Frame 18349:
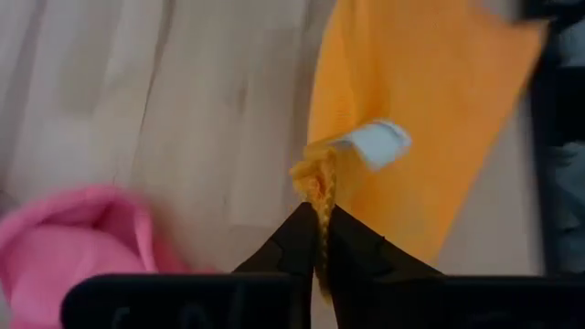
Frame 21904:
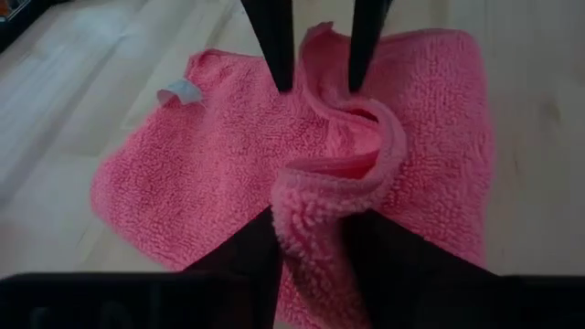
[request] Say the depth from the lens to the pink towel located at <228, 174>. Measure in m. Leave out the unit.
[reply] 0.160
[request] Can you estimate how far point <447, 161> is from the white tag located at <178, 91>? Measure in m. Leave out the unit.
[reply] 0.158
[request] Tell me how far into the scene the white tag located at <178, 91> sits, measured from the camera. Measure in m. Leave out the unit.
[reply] 0.187
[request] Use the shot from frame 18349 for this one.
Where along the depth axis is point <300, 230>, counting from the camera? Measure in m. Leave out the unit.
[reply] 0.079
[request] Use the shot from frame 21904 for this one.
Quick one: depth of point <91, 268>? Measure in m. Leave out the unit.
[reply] 0.166
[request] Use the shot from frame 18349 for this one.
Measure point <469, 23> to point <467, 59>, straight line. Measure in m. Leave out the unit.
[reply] 0.038
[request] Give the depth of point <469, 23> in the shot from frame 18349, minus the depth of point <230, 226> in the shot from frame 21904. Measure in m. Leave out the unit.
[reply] 0.125
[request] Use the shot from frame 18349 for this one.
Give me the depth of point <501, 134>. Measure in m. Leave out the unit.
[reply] 0.255
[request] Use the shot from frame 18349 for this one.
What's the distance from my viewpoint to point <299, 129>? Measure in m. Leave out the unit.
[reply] 0.260
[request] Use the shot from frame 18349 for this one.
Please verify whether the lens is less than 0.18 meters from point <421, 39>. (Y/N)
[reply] N
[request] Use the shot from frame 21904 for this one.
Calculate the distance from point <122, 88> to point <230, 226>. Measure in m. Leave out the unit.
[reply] 0.198
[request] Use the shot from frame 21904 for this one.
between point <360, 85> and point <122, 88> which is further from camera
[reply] point <122, 88>
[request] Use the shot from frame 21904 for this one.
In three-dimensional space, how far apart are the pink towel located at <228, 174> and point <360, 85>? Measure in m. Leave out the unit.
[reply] 0.081
